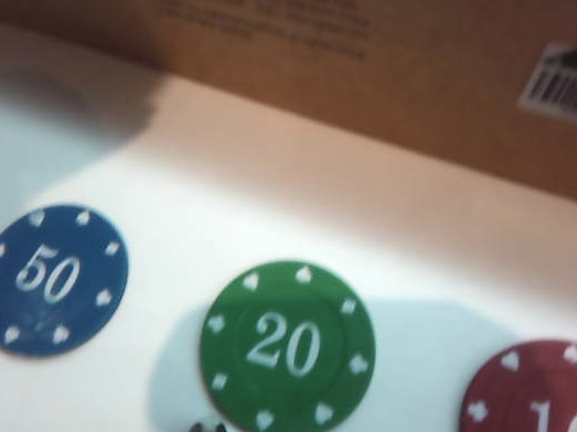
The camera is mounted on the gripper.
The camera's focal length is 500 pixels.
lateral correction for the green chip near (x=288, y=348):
Right
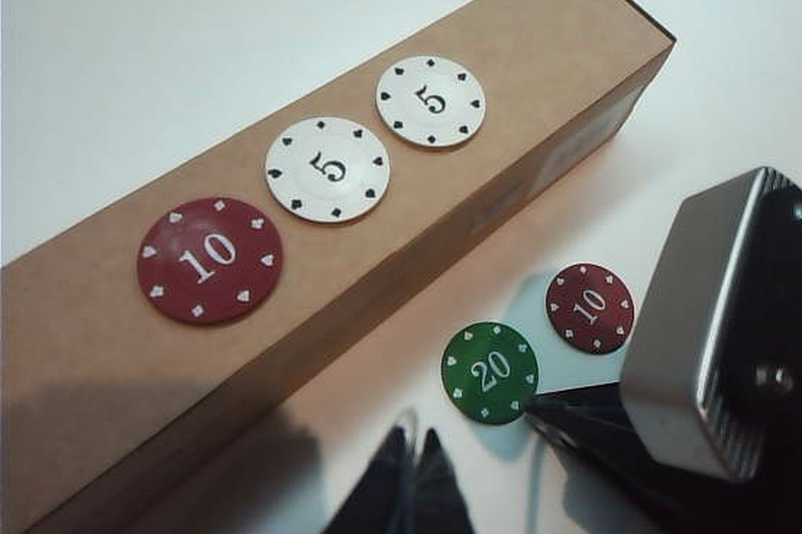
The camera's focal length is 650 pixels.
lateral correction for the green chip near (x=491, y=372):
Right
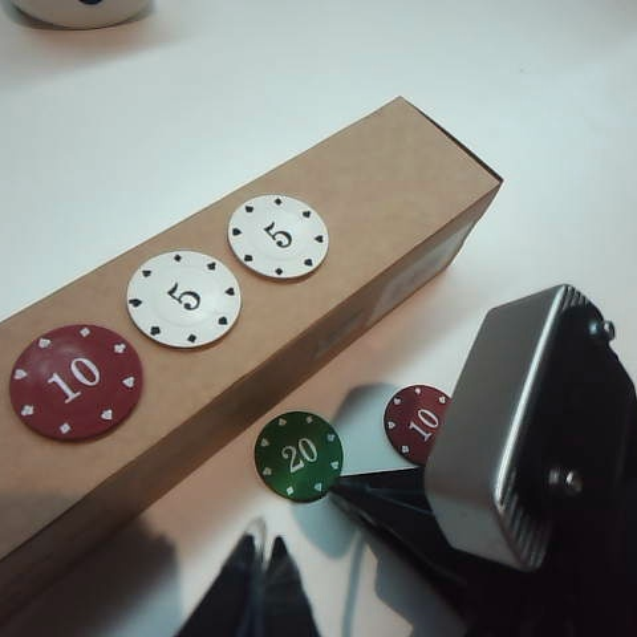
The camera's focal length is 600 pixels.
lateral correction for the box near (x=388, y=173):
Right
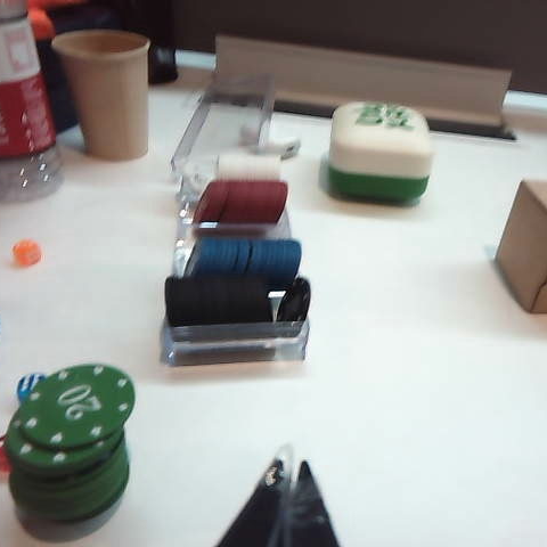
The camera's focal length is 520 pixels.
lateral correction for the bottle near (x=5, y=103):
Left
